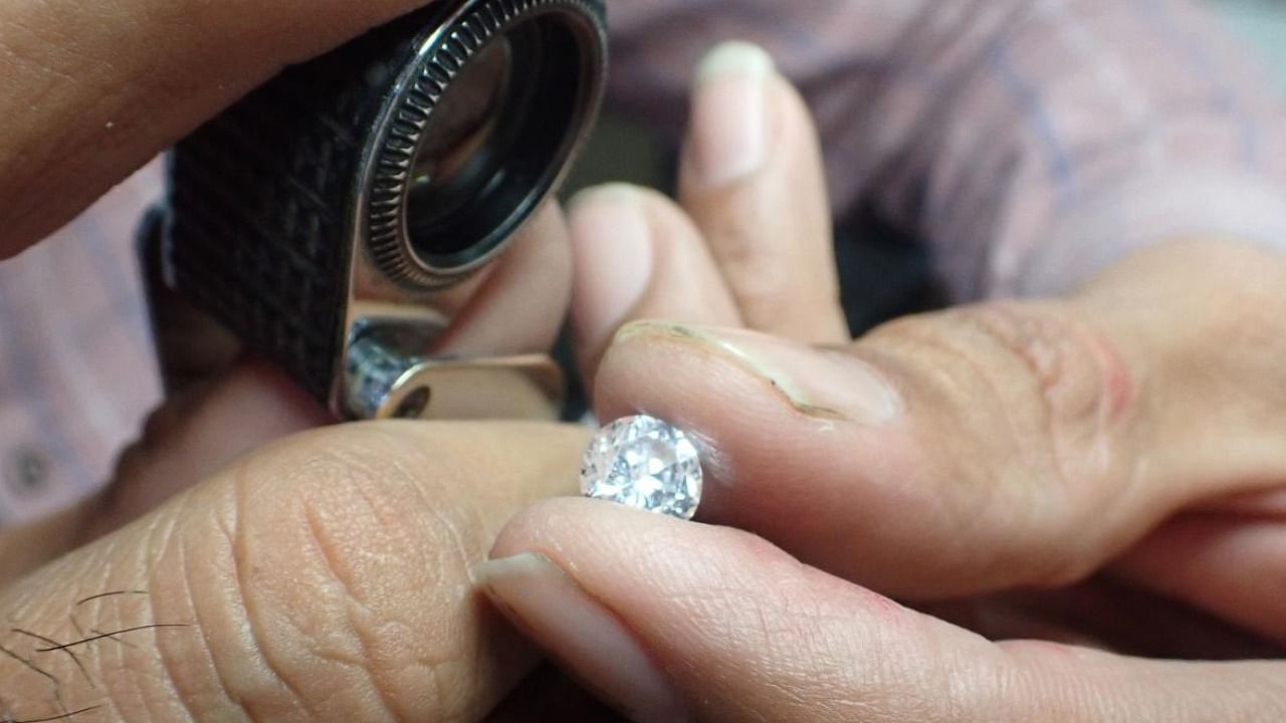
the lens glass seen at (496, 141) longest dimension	1.9 centimetres.
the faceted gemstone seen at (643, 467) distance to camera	9.7 centimetres.
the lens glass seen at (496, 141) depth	11.1 centimetres.
